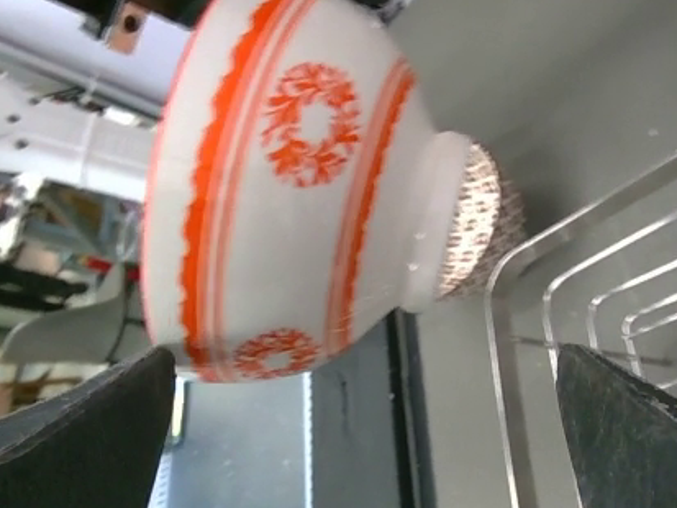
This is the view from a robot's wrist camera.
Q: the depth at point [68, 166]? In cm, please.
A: approximately 50.7 centimeters
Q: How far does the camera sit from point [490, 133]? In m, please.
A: approximately 0.505 meters
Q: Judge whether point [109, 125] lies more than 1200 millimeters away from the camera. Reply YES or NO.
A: NO
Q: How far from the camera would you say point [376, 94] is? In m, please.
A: approximately 0.145 meters
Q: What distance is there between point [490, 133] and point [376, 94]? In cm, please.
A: approximately 38.1 centimeters
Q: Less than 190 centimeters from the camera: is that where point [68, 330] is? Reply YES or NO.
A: NO
